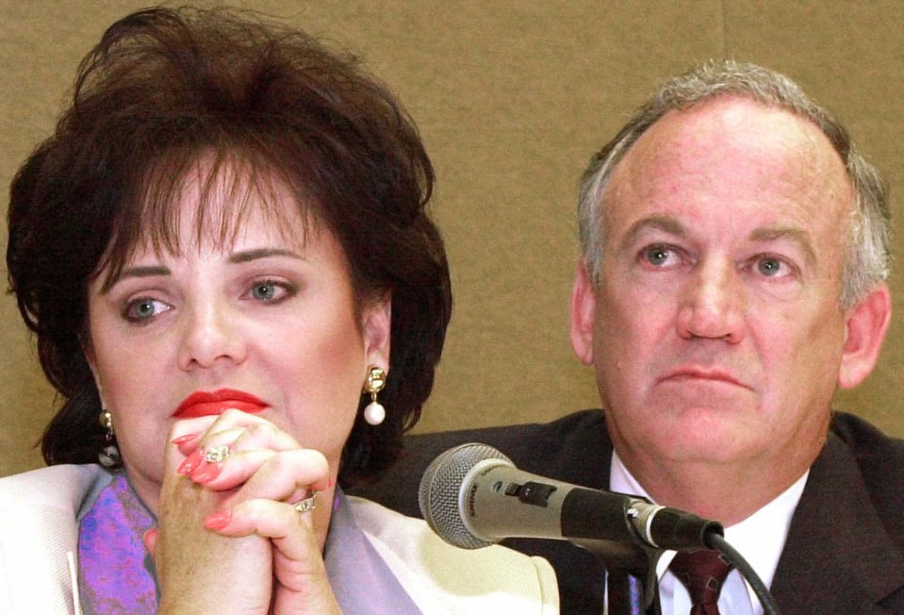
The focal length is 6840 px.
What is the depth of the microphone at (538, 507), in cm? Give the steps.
Edges: (426, 522), (719, 524)
Physical size parallel to the image plane ≈ 15.2 cm
Size in the image = √((719 − 426)² + (524 − 522)²) = 293 px
Depth = focal length × physical size / size in the image = 6840 × 15.2 / 293 = 354.8 cm
